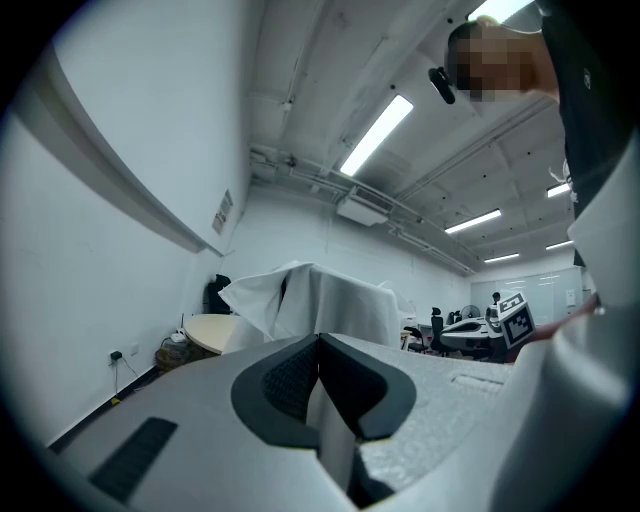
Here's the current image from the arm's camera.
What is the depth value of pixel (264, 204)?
273.6 cm
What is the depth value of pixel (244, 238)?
249.8 cm
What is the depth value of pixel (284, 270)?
23.8 cm
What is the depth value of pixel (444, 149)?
165.2 cm
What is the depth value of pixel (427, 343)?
283.4 cm
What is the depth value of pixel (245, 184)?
235.4 cm
